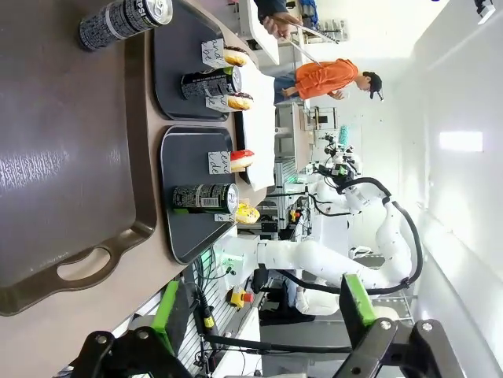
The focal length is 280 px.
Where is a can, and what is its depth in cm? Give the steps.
Location: (214, 198)
Edges: (173, 198), (237, 198)
Size in the image = 237 - 173 = 64 px
Physical size ≈ 11.6 cm
Distance = focal length × physical size / size in the image = 280 × 11.6 / 64 = 50.8 cm
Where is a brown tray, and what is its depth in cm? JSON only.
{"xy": [77, 190], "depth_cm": 28.7}
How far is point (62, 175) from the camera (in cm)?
26.5
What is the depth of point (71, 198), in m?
0.278
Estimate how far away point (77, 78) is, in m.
0.270
